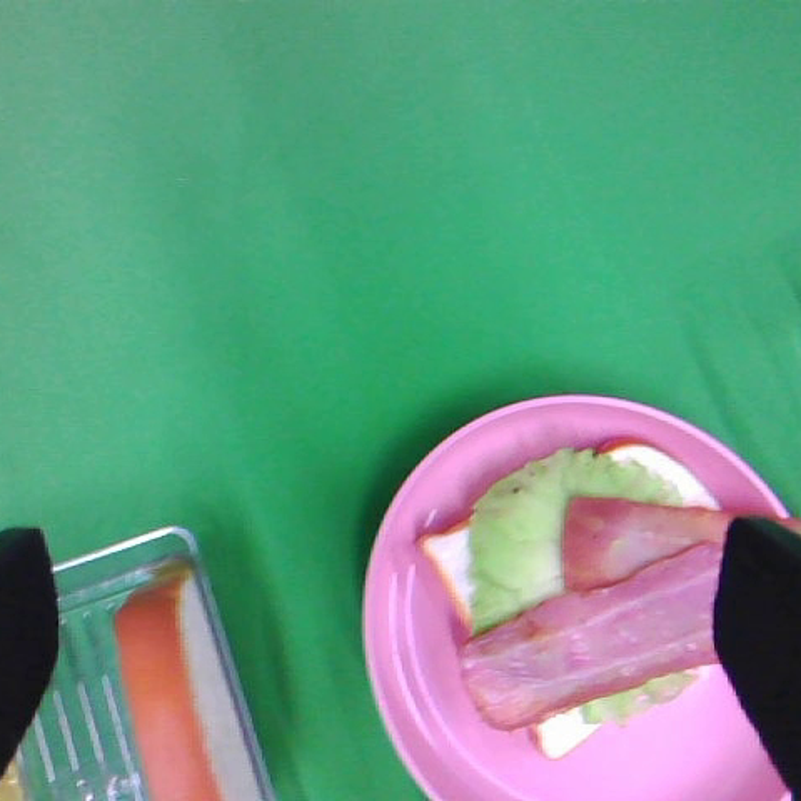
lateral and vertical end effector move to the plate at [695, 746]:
Right by 14.4 cm, then down by 22.7 cm
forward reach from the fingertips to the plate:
19.0 cm
